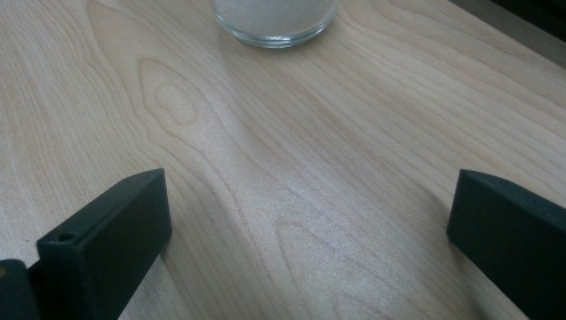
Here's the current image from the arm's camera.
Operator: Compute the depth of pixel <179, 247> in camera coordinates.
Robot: About 5.1in from the camera.
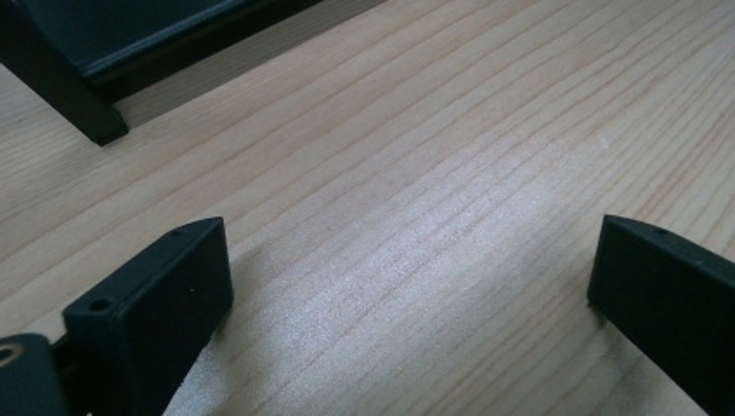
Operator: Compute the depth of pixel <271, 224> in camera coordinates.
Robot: About 5.2in from the camera.
